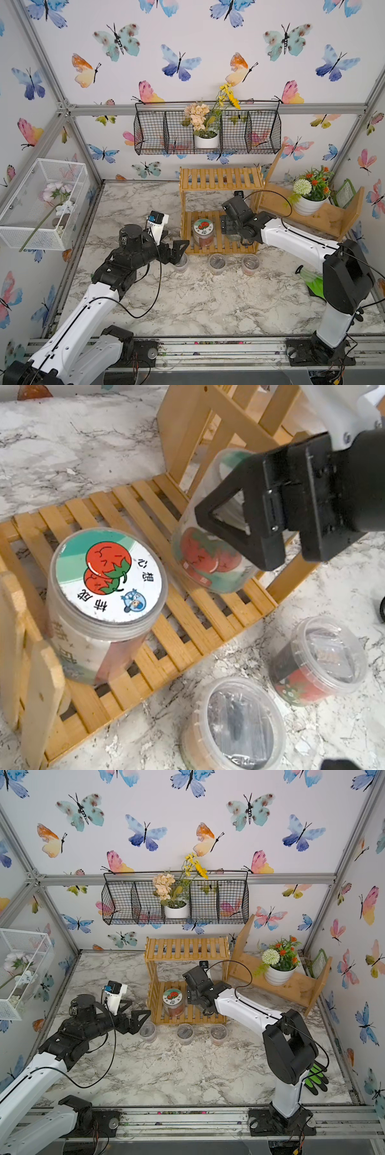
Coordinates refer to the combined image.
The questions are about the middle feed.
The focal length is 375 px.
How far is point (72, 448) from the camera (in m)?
0.495
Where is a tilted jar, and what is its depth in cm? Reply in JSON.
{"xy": [210, 566], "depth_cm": 31.1}
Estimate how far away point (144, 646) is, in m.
0.334
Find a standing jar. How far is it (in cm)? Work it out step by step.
Location: (106, 576)
Endpoints: (107, 528), (107, 682)
Span in the image = 682 − 528 = 154 px
True span ≈ 11.1 cm
Depth = focal length × true span / span in the image = 375 × 11.1 / 154 = 27.0 cm
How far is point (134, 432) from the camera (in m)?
0.558
